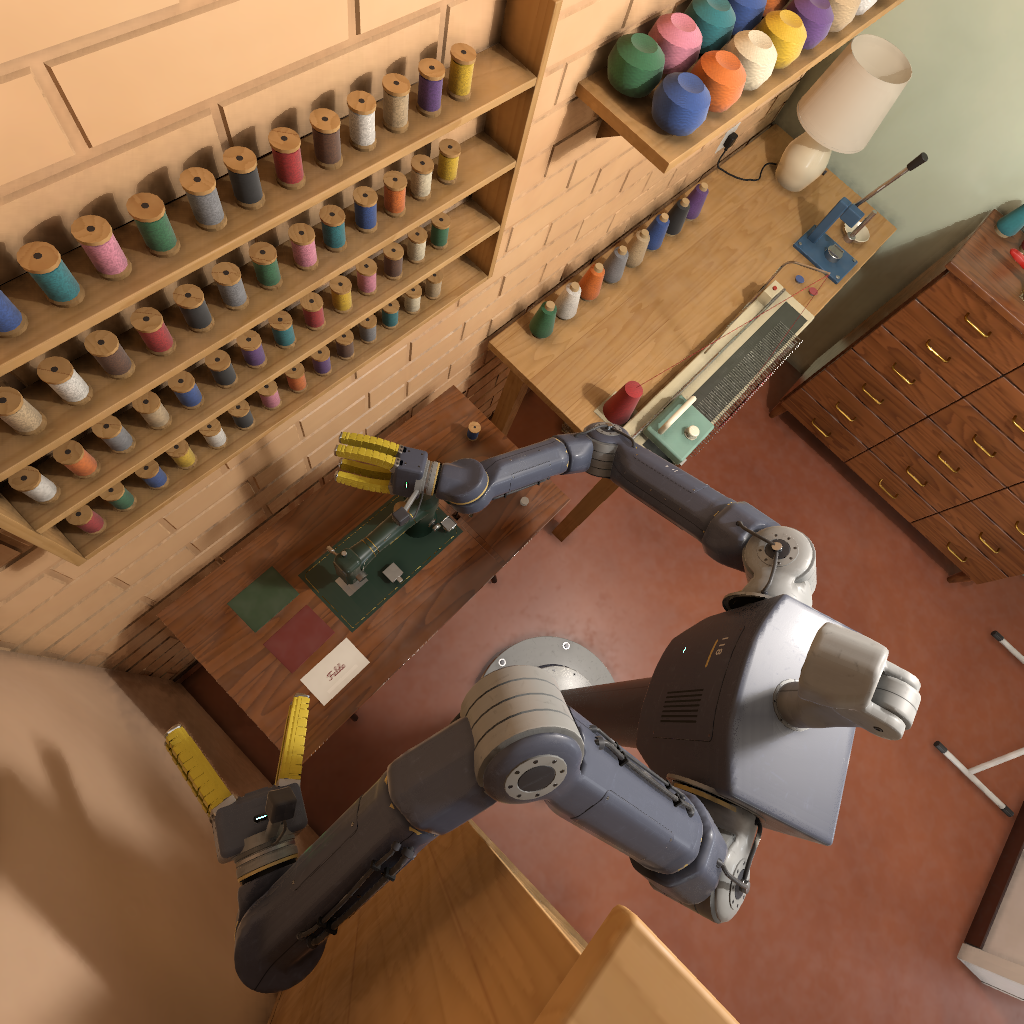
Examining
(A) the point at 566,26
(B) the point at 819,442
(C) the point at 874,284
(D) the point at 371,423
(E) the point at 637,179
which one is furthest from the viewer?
(B) the point at 819,442

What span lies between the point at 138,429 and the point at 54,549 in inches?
7.53

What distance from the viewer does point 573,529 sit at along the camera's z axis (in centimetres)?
215.3

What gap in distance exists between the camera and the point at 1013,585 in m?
2.711

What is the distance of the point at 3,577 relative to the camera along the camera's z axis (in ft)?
2.832

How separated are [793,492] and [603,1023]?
266.0 cm

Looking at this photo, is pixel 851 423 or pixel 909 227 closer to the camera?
pixel 909 227

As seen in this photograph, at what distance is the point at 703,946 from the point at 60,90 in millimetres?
2518

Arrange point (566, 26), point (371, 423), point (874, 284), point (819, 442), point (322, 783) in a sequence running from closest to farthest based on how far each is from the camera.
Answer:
1. point (566, 26)
2. point (371, 423)
3. point (322, 783)
4. point (874, 284)
5. point (819, 442)

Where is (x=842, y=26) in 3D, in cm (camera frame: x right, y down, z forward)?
(68.5, -100.6, 121.2)

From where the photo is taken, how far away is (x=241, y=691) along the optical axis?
1222mm

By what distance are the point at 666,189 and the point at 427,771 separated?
194.2 centimetres

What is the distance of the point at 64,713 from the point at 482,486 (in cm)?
81.8

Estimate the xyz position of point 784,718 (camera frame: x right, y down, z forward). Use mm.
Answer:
(371, 281, 797)

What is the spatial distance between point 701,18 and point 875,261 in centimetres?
165.8

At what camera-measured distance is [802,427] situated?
9.032 ft

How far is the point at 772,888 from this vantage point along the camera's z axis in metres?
2.049

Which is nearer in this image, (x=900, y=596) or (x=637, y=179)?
(x=637, y=179)

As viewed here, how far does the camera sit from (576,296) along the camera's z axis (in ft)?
5.250

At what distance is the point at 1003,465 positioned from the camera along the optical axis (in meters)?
2.099

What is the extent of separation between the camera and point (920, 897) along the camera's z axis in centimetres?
214.8

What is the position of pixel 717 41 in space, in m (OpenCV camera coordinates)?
(0.379, -0.869, 1.080)
